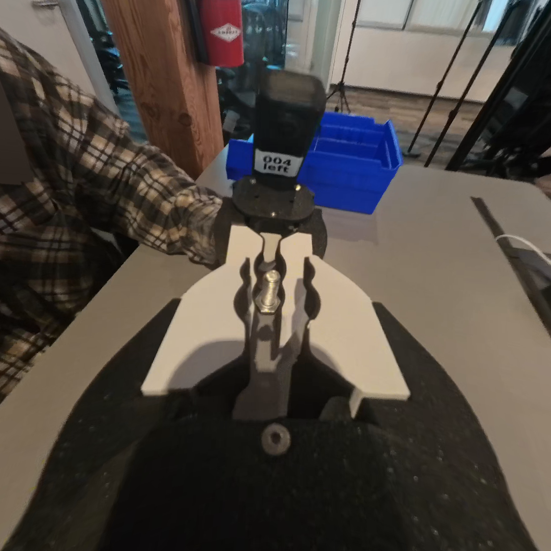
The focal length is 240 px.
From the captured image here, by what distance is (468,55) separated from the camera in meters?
3.42

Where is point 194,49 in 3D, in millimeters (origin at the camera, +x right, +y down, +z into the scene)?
(-196, -548, 578)

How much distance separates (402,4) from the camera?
3.29 m

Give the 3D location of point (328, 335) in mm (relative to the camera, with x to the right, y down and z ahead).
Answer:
(18, 20, 78)

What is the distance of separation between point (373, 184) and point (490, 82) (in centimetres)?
521.5

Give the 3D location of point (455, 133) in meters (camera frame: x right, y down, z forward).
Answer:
(2.281, -1.794, 2.976)

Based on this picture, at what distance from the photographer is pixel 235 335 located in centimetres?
7.8

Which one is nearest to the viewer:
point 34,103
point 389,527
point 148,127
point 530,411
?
point 389,527

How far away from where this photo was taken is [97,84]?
1709mm

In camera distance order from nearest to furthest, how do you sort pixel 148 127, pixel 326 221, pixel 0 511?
pixel 0 511
pixel 326 221
pixel 148 127

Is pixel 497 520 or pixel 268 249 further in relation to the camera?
pixel 268 249

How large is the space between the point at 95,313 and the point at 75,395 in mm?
95

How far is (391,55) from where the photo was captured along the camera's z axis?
362.0 cm

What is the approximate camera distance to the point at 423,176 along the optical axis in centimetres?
56.5

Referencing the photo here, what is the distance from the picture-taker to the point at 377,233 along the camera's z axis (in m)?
0.42

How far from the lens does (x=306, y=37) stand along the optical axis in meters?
3.48

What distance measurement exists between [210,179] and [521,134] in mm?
2245

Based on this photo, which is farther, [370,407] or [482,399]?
[482,399]

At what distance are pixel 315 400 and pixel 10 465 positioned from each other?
0.26 m

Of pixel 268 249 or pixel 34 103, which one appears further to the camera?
pixel 34 103

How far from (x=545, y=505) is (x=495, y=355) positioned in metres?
0.13

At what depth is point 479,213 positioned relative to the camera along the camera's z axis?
0.47 meters

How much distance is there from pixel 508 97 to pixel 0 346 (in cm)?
279.5
